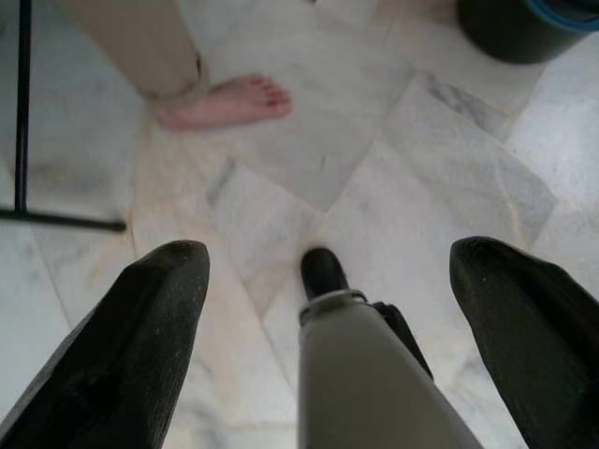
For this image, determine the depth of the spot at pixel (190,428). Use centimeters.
64.4 centimeters.
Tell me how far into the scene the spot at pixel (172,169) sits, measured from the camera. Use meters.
0.689 meters.
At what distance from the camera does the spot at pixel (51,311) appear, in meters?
0.683 meters.
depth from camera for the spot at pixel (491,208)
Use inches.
25.7 inches.
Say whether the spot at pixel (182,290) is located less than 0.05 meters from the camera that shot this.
No.
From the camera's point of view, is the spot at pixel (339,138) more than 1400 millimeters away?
No.
